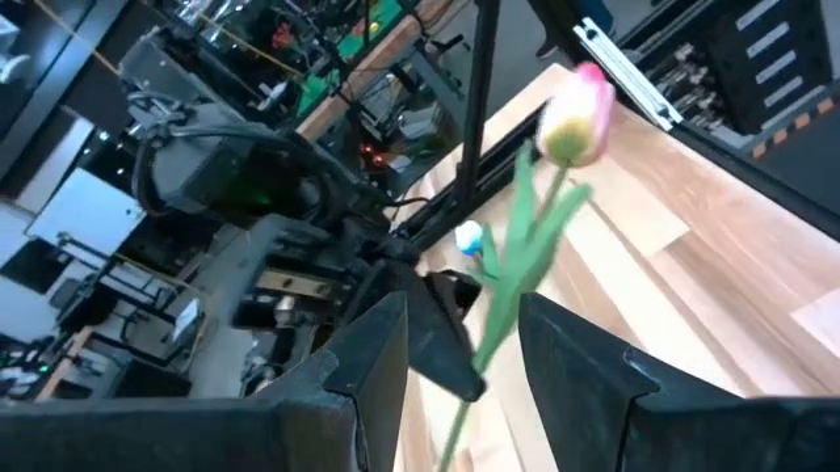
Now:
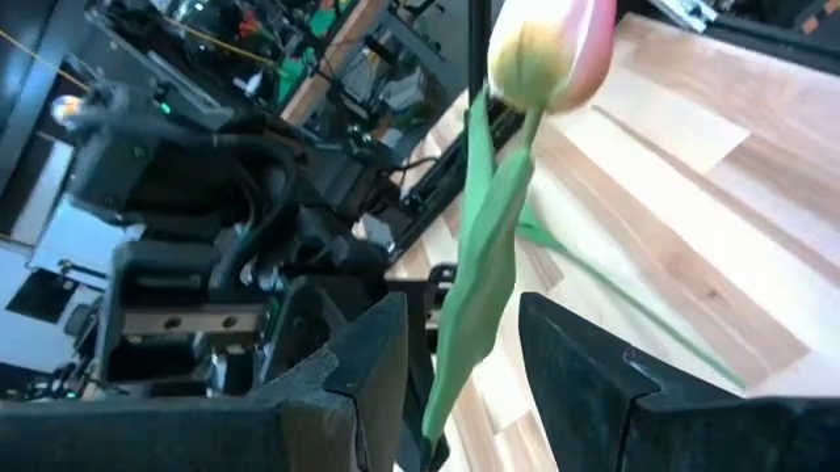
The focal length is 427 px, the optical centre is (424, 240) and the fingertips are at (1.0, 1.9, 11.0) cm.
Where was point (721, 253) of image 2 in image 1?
[647, 330]
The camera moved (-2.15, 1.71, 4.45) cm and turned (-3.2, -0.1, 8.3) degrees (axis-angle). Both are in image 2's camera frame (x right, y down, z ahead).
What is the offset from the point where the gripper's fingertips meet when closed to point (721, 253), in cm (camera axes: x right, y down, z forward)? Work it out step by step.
Match in image 1: (647, 330)
Lens distortion: small
With the camera's turn undone = (647, 330) rotated by (3.2, 0.1, -8.3) degrees = (655, 273)
Shift in x = 655 - 721 = -66 px
Pixels from centre = 655 - 424 = 231 px
Depth = (focal length × move right - pixels from centre × move ahead) / shift = (427 × (-2.15) - 231 × 4.45) / (-66) = (-918.05 - 1027.95) / (-66) = -1946 / (-66) = 29.5 cm
Right of the camera ≈ 20.8 cm
Down from the camera ≈ 0.9 cm
Offset = (right, down, depth) - fingertips = (20.8, 0.9, 29.5) - (1.0, 1.9, 11.0) = (19.8, -1.0, 18.5) cm
If I closed now, would that point be between the fingertips? no
